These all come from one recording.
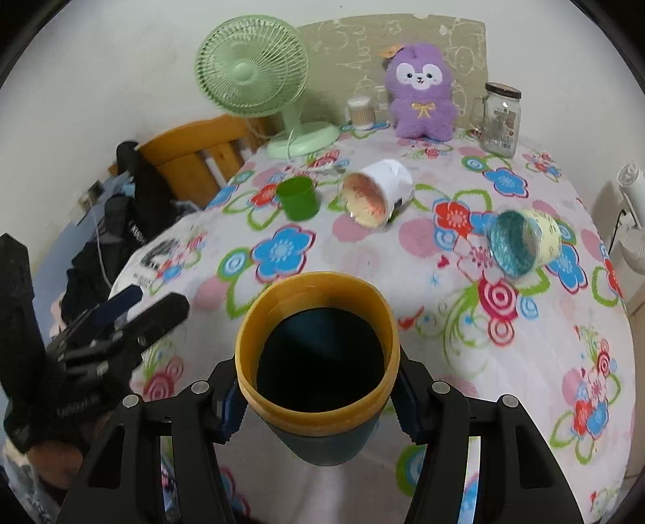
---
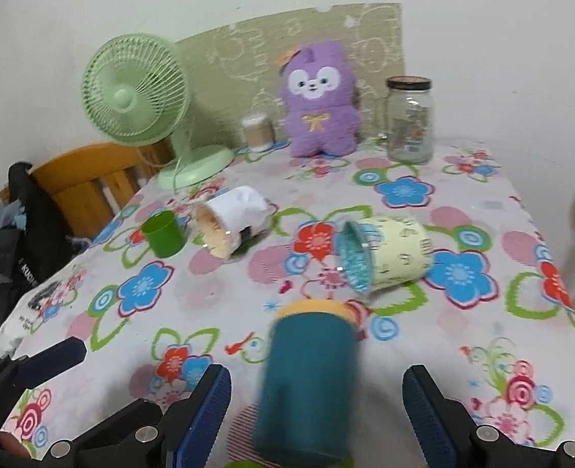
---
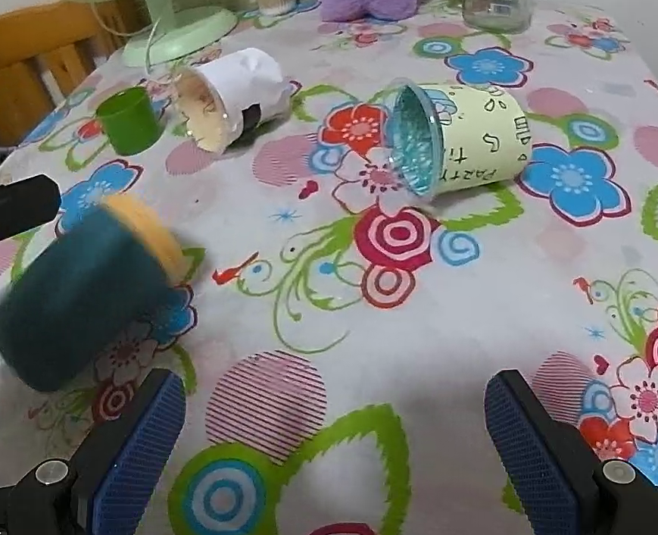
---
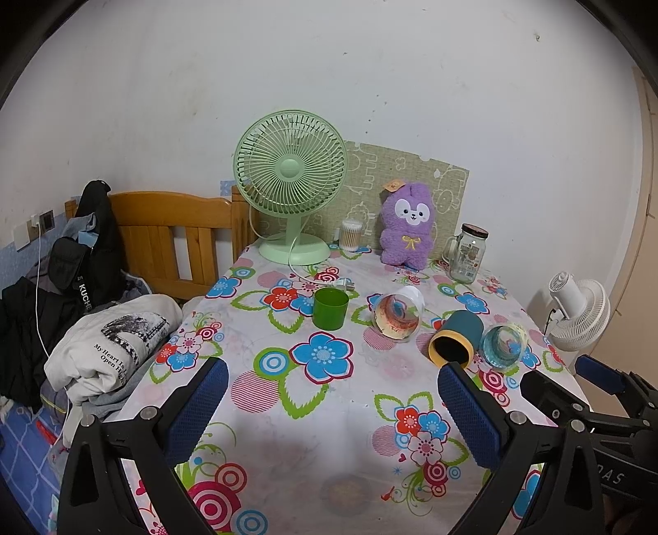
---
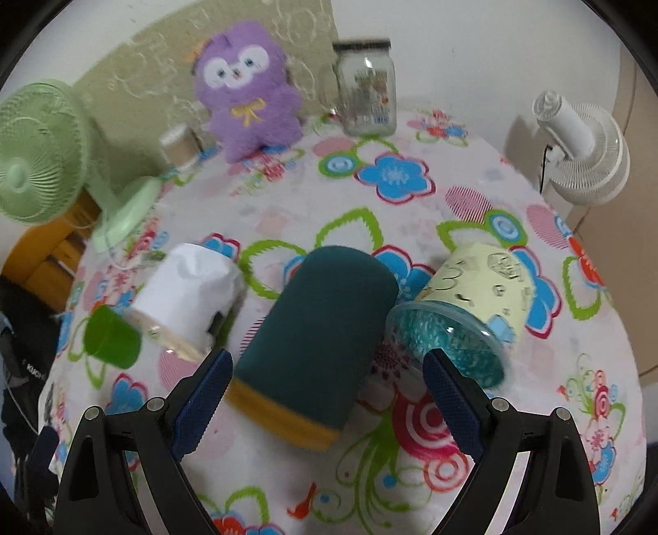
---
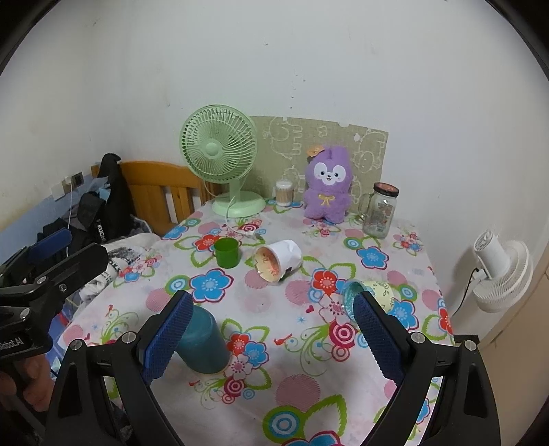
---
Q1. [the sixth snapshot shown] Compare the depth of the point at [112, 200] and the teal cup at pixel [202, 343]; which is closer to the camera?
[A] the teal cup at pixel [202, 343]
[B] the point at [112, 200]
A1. A

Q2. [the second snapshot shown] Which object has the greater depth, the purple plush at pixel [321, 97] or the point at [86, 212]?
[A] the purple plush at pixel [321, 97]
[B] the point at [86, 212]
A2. B

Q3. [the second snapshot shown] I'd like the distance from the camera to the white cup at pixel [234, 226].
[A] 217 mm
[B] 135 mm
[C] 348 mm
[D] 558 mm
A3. C

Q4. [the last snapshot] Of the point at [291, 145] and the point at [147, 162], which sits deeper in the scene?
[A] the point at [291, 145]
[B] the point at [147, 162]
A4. B

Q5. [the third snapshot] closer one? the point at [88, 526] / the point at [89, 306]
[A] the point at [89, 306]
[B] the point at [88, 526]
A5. B

